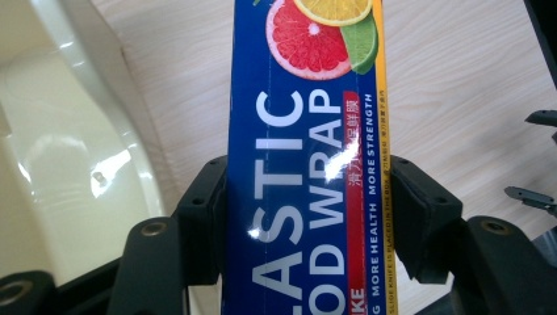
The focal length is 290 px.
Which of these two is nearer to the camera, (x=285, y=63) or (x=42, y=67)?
(x=285, y=63)

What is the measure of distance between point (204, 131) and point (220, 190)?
0.844 ft

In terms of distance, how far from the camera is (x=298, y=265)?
0.08 meters

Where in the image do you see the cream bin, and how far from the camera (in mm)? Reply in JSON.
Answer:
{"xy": [71, 151], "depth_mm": 297}

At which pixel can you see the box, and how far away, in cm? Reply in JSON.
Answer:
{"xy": [305, 163], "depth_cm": 8.9}

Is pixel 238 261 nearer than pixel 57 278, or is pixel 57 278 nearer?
pixel 238 261

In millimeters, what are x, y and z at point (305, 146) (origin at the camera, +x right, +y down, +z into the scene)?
(8, -4, 90)

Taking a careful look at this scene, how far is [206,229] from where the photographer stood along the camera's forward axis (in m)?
0.07

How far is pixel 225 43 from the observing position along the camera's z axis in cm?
33.0

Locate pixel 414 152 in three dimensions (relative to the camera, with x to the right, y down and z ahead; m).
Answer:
(0.180, -0.006, 0.377)

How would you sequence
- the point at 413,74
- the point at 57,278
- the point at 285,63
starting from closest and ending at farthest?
1. the point at 285,63
2. the point at 57,278
3. the point at 413,74

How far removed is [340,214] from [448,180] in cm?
36.8

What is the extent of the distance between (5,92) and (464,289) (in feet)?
1.31

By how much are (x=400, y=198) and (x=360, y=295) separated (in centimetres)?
3.1

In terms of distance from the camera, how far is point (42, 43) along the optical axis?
0.29m

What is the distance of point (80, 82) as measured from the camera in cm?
14.3

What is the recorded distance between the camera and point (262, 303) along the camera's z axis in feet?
0.27

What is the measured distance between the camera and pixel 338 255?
0.278 ft

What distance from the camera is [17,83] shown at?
28.9 cm
